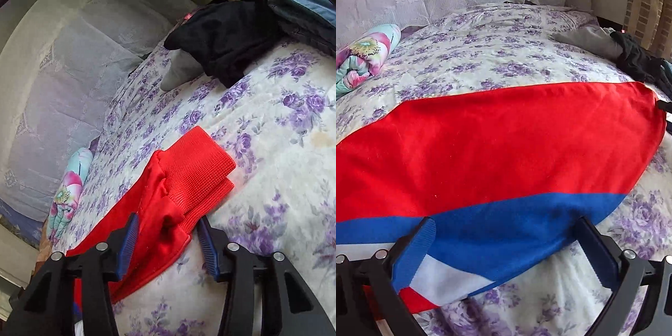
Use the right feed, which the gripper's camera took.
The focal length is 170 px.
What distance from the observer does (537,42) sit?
40.2 centimetres

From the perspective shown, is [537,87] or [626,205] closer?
[626,205]

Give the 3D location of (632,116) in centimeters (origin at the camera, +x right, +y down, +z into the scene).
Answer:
(18.3, -7.5, 18.6)

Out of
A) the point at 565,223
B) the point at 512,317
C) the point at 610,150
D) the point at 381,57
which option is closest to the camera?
the point at 512,317

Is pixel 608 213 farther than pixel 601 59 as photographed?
No

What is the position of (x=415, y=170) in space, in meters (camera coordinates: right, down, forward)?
(-0.072, 0.002, 0.126)

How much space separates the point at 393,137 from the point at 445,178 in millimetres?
73

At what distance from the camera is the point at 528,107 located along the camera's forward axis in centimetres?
17.8

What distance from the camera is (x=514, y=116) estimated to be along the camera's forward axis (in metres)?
0.169

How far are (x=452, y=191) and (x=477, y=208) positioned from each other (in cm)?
2.4

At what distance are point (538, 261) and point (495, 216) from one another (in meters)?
0.041

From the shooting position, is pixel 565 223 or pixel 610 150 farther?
pixel 610 150

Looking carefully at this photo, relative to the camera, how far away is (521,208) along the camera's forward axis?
0.112 meters

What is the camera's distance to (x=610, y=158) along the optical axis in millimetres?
143

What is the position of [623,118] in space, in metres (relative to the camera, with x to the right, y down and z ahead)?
(0.159, -0.068, 0.182)

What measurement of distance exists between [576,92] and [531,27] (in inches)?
21.64

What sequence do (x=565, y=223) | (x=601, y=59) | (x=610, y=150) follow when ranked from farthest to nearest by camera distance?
1. (x=601, y=59)
2. (x=610, y=150)
3. (x=565, y=223)

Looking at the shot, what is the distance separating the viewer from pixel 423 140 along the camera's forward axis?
144mm

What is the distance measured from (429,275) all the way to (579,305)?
0.099m

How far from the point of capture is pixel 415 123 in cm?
15.4

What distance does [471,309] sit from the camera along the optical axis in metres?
0.076

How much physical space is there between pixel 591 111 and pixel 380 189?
0.233m

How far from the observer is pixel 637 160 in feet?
0.465
